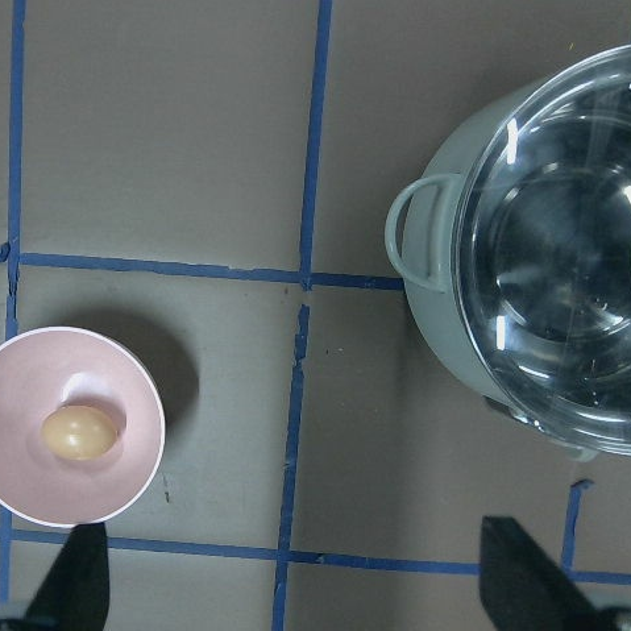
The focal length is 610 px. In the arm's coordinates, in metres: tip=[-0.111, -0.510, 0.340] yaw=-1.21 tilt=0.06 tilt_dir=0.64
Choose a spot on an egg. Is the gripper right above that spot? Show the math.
Egg: pixel (78, 431)
Where the gripper would land: (267, 362)
Gap right in the picture ≈ -0.149 m
Gap up in the picture ≈ -0.047 m
Picture right, in the arm's axes = (cos(yaw), sin(yaw)) = (cos(-1.21), sin(-1.21)) = (0.353, -0.936)
Picture up, in the arm's axes = (-sin(yaw), cos(yaw)) = (0.936, 0.353)
Move = gap right × picture right + gap up × picture up = -0.149 × (0.353, -0.936) + (-0.047) × (0.936, 0.353) = (-0.097, 0.123) m
Goal = tip + move = (-0.111, -0.510) + (-0.097, 0.123) = (-0.208, -0.387) m
Length of the move = √((-0.097)² + 0.123²) = 0.157 m
Lined up (within 0.02 m)? 0.157 ≥ 0.02, so no
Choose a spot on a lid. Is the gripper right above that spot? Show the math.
Lid: pixel (568, 262)
Where the gripper would land: (267, 362)
Gap right in the picture ≈ 0.221 m
Gap up in the picture ≈ 0.077 m
Picture right, in the arm's axes = (cos(yaw), sin(yaw)) = (cos(-1.21), sin(-1.21)) = (0.353, -0.936)
Picture up, in the arm's axes = (-sin(yaw), cos(yaw)) = (0.936, 0.353)
Move = gap right × picture right + gap up × picture up = 0.221 × (0.353, -0.936) + 0.077 × (0.936, 0.353) = (0.150, -0.180) m
Goal = tip + move = (-0.111, -0.510) + (0.150, -0.180) = (0.039, -0.690) m
Length of the move = √(0.150² + (-0.180)²) = 0.234 m
Lined up (within 0.02 m)? 0.234 ≥ 0.02, so no
